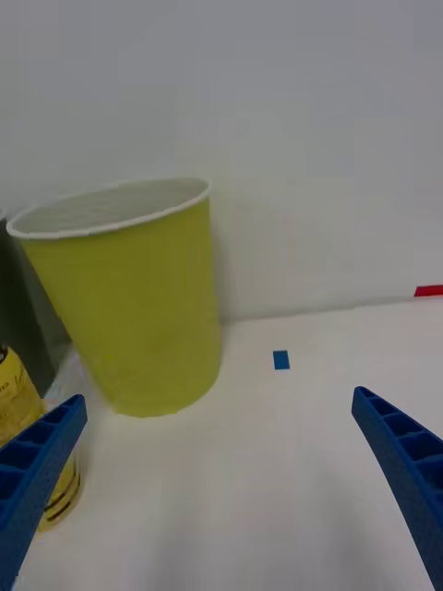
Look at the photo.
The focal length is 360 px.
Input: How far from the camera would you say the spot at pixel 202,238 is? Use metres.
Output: Roughly 0.350m.
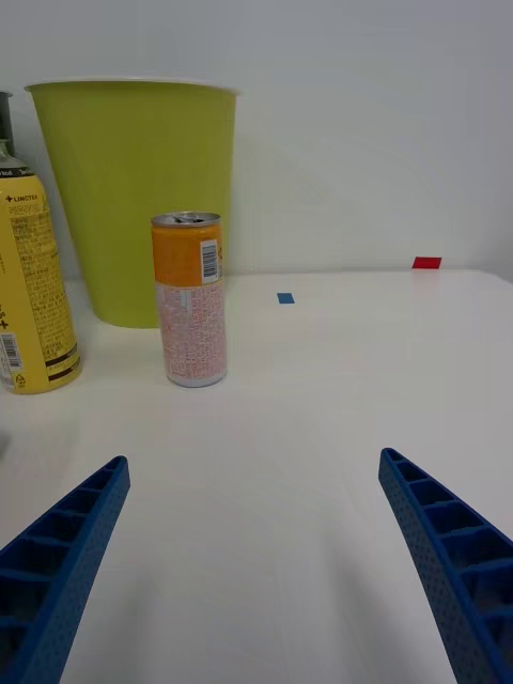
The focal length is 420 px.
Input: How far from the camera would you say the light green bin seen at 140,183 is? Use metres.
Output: Roughly 0.376m.
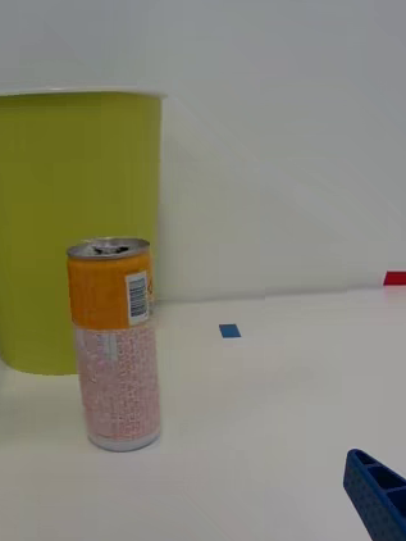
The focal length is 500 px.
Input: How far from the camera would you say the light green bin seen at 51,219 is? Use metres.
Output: Roughly 0.386m.
